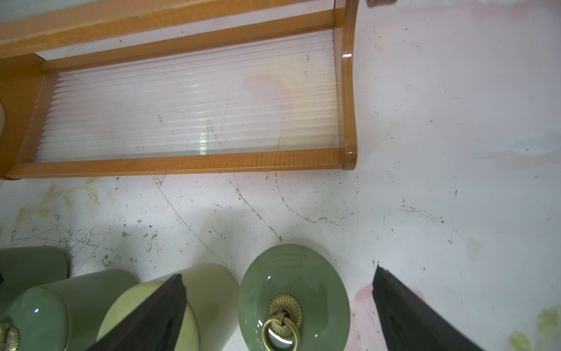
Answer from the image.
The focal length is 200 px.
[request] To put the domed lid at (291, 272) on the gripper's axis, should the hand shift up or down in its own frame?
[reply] down
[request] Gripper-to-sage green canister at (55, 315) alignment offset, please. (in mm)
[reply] 183 left, then 82 down
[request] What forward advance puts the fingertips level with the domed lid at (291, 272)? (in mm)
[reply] 33
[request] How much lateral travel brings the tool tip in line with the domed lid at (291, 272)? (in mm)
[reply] 9 right
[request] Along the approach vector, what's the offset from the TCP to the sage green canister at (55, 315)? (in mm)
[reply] 31
